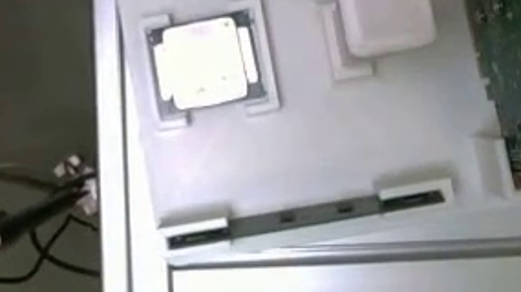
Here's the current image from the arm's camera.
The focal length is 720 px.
Tell me how wide the square silver processor chip is. (Unit: cm) Reply in plain English.
Around 5 centimeters, I'd say.

What's the depth to the square silver processor chip in cm? Reply in plain English.
Somewhere near 36 centimeters.

